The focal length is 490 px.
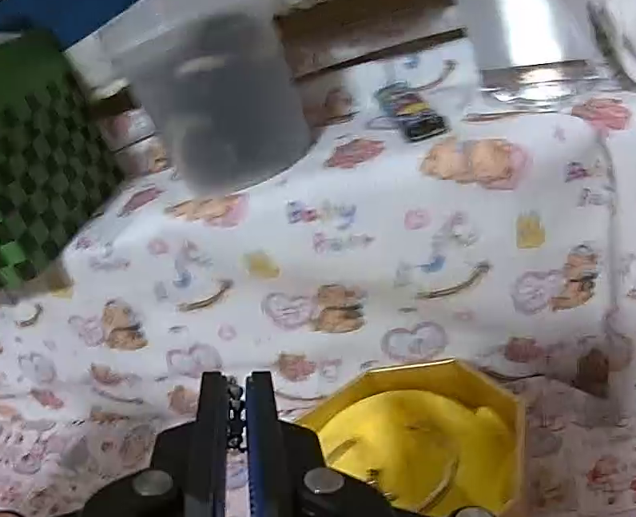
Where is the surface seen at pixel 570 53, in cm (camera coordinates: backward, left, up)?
(-20.9, -13.2, 10.1)

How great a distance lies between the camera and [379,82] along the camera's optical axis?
0.944 feet

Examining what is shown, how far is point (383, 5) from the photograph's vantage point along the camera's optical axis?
0.287 metres

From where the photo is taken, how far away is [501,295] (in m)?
0.229

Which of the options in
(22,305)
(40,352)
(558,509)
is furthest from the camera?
(40,352)

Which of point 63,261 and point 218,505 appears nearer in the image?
point 218,505

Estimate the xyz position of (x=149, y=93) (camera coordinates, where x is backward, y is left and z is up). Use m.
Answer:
(-0.221, 0.081, 0.082)

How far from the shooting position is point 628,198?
0.610 ft

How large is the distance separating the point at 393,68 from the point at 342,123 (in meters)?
0.052

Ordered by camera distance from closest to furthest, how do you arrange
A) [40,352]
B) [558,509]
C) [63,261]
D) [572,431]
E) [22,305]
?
[558,509]
[572,431]
[63,261]
[22,305]
[40,352]

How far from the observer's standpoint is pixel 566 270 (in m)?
0.224

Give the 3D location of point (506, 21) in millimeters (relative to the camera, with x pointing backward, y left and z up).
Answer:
(-212, -98, 116)

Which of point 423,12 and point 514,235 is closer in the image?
point 514,235

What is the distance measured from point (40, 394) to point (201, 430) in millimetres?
311

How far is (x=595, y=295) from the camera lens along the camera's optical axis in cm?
23.2

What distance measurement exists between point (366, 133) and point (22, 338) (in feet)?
0.867

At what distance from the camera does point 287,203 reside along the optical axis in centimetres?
22.3

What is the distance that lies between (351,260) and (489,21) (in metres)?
0.139

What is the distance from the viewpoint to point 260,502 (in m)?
0.074

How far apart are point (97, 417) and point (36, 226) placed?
0.167 meters

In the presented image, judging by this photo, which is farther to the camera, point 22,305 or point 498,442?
point 22,305

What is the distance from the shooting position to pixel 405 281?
0.753 feet

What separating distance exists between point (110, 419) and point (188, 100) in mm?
245
